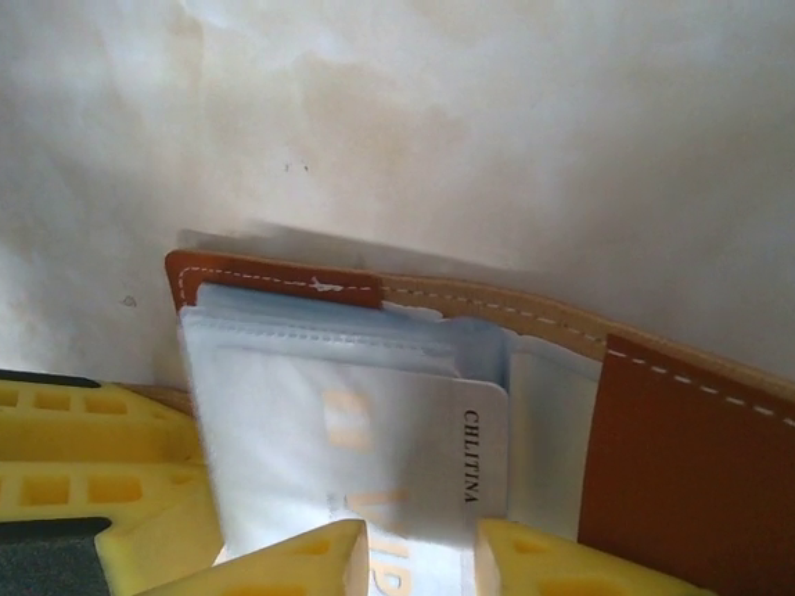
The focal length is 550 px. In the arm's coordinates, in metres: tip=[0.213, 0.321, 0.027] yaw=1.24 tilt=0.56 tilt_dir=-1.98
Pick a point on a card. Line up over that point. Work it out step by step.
Card: at (434, 444)
Spot straight below the gripper: (427, 540)
Offset right in the picture ~ 0.000 m
Offset up in the picture ~ 0.019 m
Picture right, in the arm's axes = (cos(yaw), sin(yaw)) = (cos(1.24), sin(1.24)) = (0.325, 0.946)
Picture up, in the arm's axes = (-sin(yaw), cos(yaw)) = (-0.946, 0.325)
Move = offset right * picture right + offset up * picture up = 0.000 * (0.325, 0.946) + 0.019 * (-0.946, 0.325) = (-0.018, 0.006) m
New position = tip + move = (0.213, 0.321) + (-0.018, 0.006) = (0.195, 0.327) m
Length of the move = sqrt((-0.018)**2 + 0.006**2) = 0.019 m
Lined up to begin with (within 0.02 m)? 0.019 < 0.02, so yes
